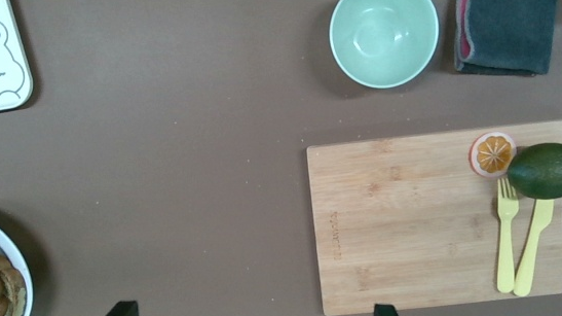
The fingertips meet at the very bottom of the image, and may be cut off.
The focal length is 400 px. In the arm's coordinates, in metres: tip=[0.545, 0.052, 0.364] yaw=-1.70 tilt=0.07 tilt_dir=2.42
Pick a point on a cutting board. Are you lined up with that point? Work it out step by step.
Cutting board: at (405, 220)
Going straight down, the gripper lands at: (286, 165)
Error right in the picture ≈ 0.157 m
Error up in the picture ≈ -0.072 m
Picture right, in the arm's axes = (cos(yaw), sin(yaw)) = (cos(-1.70), sin(-1.70)) = (-0.129, -0.992)
Picture up, in the arm's axes = (-sin(yaw), cos(yaw)) = (0.992, -0.129)
Move = error right · picture right + error up · picture up = 0.157 · (-0.129, -0.992) + (-0.072) · (0.992, -0.129) = (-0.092, -0.146) m
Target = tip + move = (0.545, 0.052) + (-0.092, -0.146) = (0.453, -0.094) m
Distance to move = √((-0.092)² + (-0.146)²) = 0.173 m
Lined up (within 0.02 m)? 0.173 ≥ 0.02, so no
